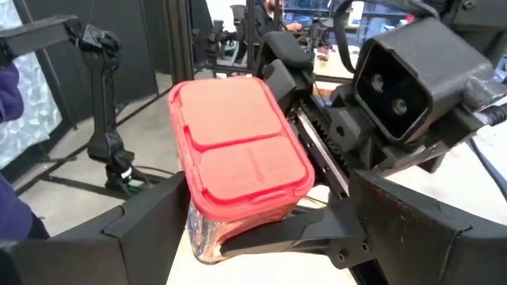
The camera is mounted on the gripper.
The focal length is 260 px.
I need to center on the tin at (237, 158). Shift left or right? Left.
